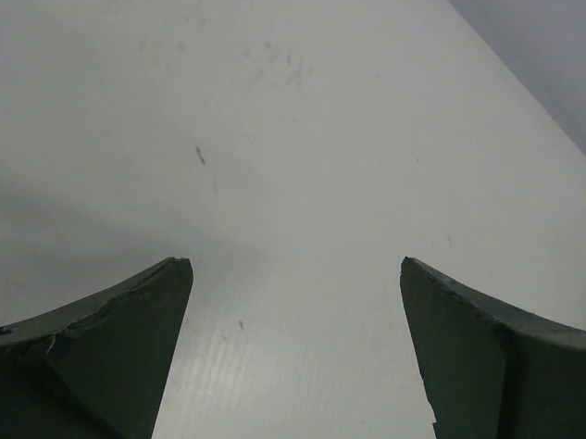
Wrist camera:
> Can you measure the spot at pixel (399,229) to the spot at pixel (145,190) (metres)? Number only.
0.215
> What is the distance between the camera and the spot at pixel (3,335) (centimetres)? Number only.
7.1
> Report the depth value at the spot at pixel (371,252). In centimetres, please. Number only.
30.1
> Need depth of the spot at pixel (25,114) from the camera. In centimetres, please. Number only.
18.5
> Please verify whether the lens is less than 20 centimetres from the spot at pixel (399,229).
No.
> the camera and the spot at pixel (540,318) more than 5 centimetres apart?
Yes.
